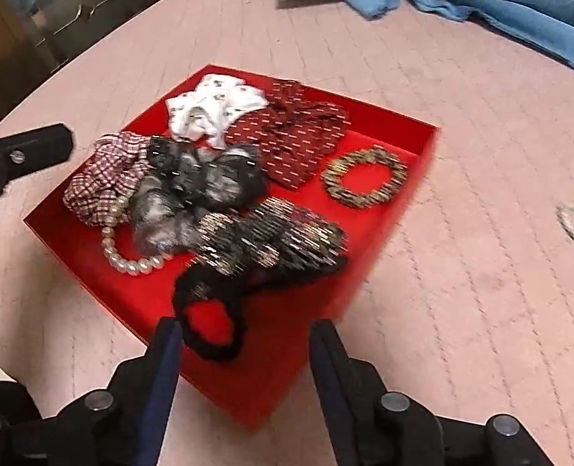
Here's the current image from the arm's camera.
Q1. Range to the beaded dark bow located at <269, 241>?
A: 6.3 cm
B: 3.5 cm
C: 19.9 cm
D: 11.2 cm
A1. C

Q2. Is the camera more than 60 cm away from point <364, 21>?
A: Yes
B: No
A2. B

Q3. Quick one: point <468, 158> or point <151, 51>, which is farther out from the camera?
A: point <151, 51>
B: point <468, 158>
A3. A

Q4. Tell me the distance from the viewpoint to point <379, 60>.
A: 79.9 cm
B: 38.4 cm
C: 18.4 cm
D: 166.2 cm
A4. B

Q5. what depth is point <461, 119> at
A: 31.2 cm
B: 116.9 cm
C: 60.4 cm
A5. A

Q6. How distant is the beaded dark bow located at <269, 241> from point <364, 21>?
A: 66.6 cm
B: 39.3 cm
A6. B

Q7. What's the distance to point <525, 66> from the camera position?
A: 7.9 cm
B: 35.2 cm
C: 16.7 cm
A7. B

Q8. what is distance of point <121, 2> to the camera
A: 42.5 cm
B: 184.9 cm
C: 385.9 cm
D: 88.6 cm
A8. D

